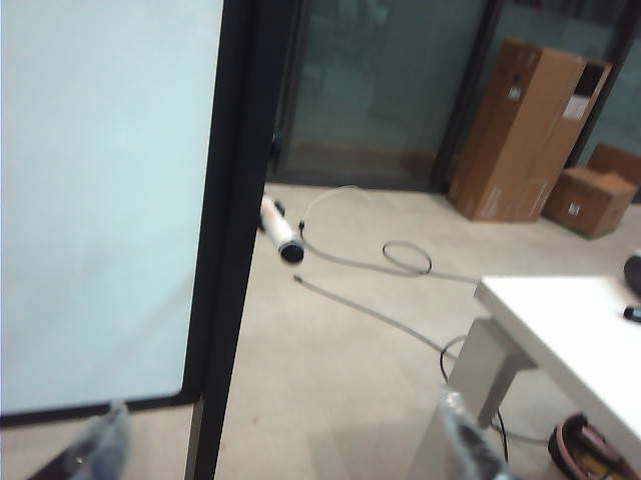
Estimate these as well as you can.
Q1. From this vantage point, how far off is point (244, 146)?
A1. 283 millimetres

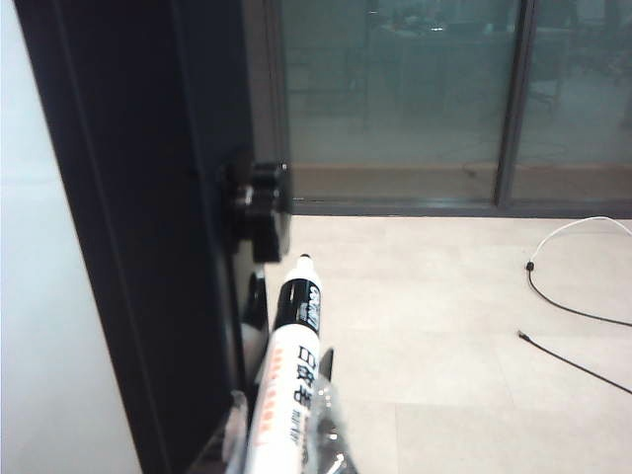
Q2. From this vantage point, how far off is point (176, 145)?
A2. 76 millimetres

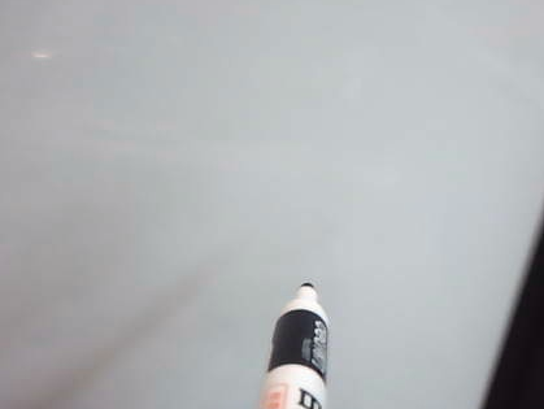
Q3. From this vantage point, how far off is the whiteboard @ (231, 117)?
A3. 300 millimetres

